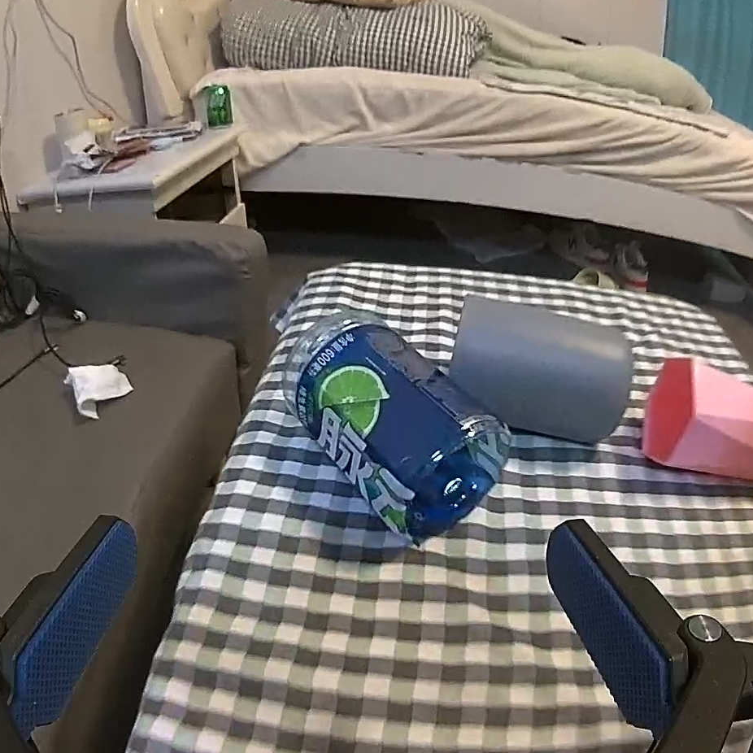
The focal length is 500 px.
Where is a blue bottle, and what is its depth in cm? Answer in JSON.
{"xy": [401, 430], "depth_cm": 20.8}
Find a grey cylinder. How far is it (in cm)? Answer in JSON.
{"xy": [554, 375], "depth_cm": 24.7}
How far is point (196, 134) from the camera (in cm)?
109.2
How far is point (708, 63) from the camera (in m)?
1.825
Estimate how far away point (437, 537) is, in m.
0.234
